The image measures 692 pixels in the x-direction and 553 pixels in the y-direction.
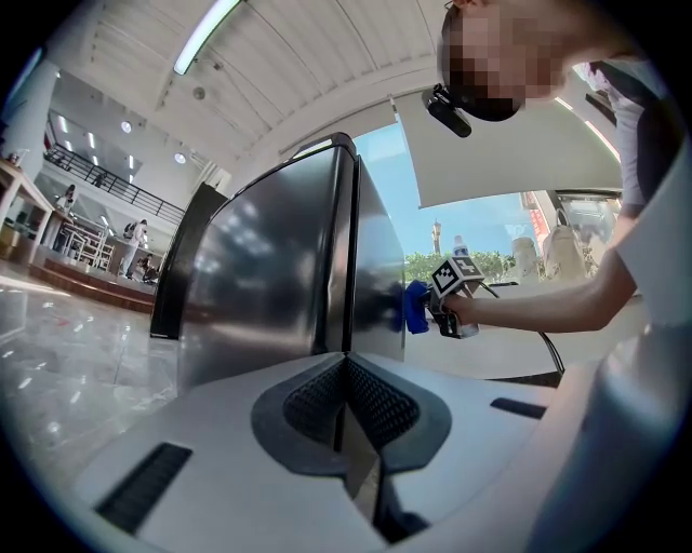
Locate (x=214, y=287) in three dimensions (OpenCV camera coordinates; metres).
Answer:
(-0.177, 0.018, 0.188)

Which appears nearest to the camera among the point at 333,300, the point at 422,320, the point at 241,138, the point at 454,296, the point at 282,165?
the point at 333,300

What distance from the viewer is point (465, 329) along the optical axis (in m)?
0.279

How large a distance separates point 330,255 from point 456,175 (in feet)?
5.184

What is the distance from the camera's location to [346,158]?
0.153 m

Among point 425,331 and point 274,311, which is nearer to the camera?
point 274,311

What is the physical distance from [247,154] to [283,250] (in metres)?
3.509

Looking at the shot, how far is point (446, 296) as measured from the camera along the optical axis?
30.0cm

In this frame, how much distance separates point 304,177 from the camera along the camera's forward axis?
155 mm

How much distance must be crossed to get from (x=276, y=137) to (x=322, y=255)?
2993 mm

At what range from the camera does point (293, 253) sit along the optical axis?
135mm

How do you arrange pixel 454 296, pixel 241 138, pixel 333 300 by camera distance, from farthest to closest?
pixel 241 138 → pixel 454 296 → pixel 333 300

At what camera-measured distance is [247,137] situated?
2032 millimetres

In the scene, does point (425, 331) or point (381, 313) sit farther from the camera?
point (425, 331)

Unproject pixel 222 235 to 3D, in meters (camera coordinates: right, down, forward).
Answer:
(-0.201, -0.064, 0.227)

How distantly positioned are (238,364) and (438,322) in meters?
0.366

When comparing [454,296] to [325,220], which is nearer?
[325,220]

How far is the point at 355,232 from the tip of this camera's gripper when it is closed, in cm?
10.4

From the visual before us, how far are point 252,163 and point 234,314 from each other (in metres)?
2.959

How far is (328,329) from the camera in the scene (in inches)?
4.40

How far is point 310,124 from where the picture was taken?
1769mm

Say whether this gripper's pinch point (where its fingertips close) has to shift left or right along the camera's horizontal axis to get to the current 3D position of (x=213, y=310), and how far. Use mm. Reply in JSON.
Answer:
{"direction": "left", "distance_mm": 179}

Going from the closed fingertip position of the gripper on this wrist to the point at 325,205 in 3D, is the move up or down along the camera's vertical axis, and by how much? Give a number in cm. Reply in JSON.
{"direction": "up", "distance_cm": 11.3}

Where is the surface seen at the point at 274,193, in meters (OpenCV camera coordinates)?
(-0.084, -0.096, 0.173)

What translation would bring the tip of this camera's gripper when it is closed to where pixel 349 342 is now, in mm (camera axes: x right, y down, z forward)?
(-4, 6, 26)

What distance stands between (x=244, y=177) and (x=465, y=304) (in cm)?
293.7

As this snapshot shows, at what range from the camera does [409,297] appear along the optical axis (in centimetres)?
43.2
